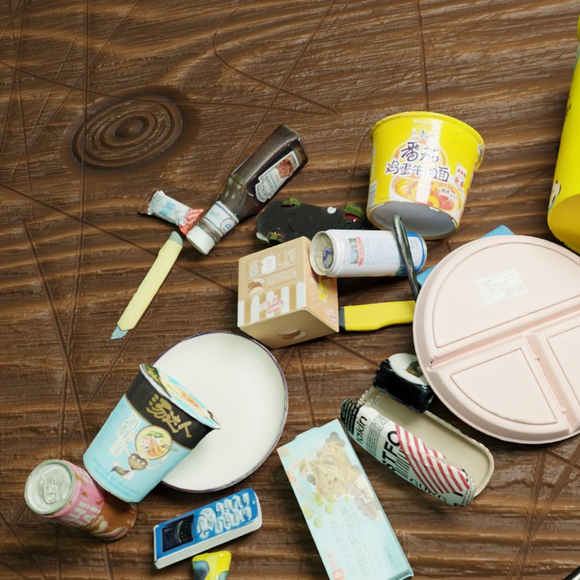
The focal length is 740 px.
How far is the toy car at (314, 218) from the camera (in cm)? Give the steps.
Edge pixels: (256, 227), (364, 211)
Physical span across the line of sight: about 13.8 cm
Apparent span = sqrt((364 - 256)^2 + (227 - 211)^2) = 109 px
Depth = focal length * physical span / apparent span = 740 * 13.8 / 109 = 93.7 cm
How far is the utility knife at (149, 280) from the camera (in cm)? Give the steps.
Edge pixels: (180, 235), (118, 338)
Physical span across the line of sight: about 16.0 cm
Apparent span = sqrt((180 - 118)^2 + (338 - 235)^2) = 120 px
Depth = focal length * physical span / apparent span = 740 * 16.0 / 120 = 98.7 cm
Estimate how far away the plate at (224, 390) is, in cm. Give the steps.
Edge pixels: (217, 332), (217, 490)
Physical span across the line of sight: about 18.5 cm
Apparent span = 490 - 332 = 158 px
Depth = focal length * physical span / apparent span = 740 * 18.5 / 158 = 86.6 cm
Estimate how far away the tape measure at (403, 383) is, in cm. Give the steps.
Edge pixels: (379, 364), (434, 396)
Physical span across the line of sight: about 6.8 cm
Apparent span = sqrt((434 - 379)^2 + (396 - 364)^2) = 64 px
Depth = focal length * physical span / apparent span = 740 * 6.8 / 64 = 78.6 cm
